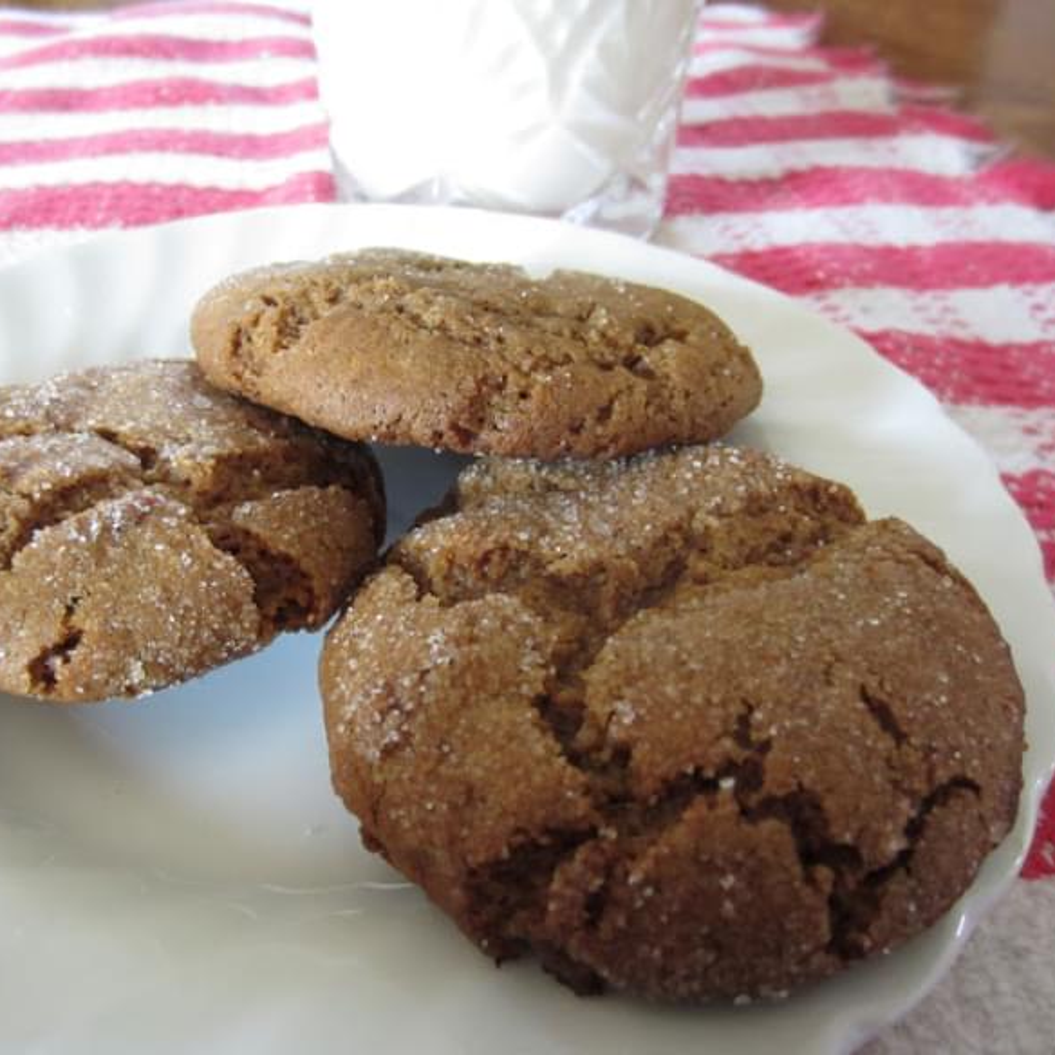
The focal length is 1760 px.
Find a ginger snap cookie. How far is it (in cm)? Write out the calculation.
Position in the image: (674, 723)
Edges: (322, 674), (1016, 766)
Size in pixels = √((1016 − 322)² + (766 − 674)²) = 700 px
Real size ≈ 7.3 cm
Depth = focal length × real size / size in pixels = 1760 × 7.3 / 700 = 18.4 cm
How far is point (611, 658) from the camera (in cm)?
19.0
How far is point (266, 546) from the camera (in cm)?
21.0
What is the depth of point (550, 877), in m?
0.177
